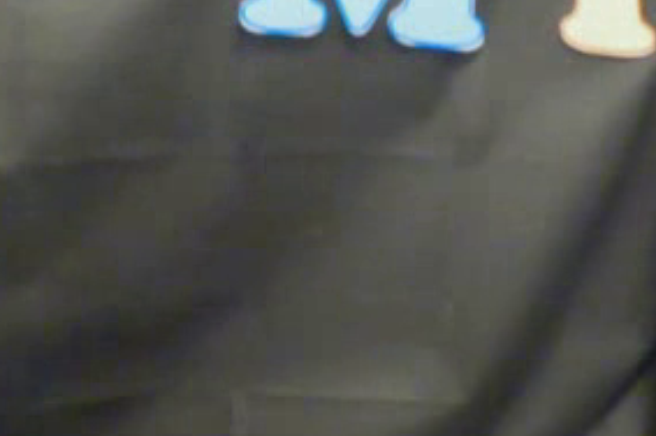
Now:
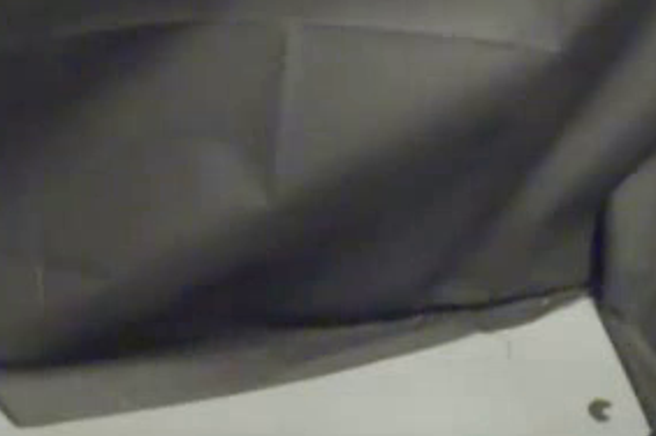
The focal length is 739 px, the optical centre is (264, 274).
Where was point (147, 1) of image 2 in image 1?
[116, 380]
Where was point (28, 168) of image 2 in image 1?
out of view
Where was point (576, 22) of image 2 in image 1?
[478, 361]
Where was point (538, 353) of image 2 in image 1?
out of view
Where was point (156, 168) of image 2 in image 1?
out of view
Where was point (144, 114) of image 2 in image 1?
out of view
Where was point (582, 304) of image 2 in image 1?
out of view
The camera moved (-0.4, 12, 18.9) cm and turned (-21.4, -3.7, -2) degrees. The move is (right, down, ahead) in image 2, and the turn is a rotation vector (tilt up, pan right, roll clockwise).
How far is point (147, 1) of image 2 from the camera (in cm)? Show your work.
In image 1: (116, 380)
Lens distortion: too large to triangulate
Depth by eye ≈ 69.2 cm
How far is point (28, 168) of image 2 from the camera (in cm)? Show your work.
In image 1: out of view, so can't triangulate
Depth by eye ≈ 80.5 cm
